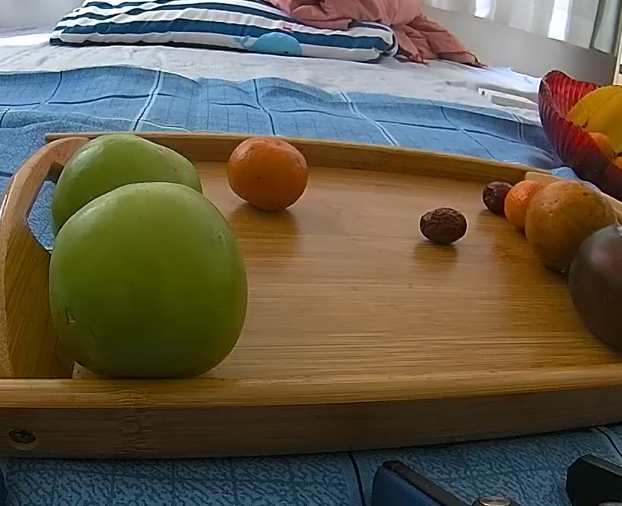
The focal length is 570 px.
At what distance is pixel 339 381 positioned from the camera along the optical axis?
0.501ft

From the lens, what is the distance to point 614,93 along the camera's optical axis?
0.567 meters

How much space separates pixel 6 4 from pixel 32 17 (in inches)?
3.75

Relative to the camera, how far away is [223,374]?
0.178 m

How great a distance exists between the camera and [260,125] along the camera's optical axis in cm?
46.9

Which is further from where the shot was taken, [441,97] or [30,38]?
[30,38]

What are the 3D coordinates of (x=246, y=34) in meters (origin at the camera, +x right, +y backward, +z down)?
(-0.110, -1.057, -0.433)

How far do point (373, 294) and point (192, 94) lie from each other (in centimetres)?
39.0

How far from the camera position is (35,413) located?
0.416ft

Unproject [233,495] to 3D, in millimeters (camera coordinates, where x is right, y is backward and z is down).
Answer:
(-19, -139, 64)

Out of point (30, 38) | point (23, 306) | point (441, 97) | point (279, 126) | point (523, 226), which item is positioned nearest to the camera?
point (23, 306)

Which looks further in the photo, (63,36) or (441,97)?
(63,36)

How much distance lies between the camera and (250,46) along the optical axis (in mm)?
1060

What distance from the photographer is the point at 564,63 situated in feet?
5.770

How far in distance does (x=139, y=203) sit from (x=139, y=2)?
1.143 m

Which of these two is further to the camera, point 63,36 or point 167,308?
point 63,36

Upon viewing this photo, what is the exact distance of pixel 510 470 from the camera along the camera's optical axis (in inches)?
6.55

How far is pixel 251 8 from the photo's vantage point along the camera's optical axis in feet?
3.566

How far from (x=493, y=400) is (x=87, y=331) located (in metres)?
0.121

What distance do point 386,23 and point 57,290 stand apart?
120.9cm

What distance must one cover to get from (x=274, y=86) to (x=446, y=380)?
0.498 meters

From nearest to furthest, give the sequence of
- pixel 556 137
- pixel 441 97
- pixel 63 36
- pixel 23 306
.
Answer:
pixel 23 306, pixel 556 137, pixel 441 97, pixel 63 36

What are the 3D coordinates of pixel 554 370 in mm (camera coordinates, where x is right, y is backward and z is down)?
(83, -175, 36)
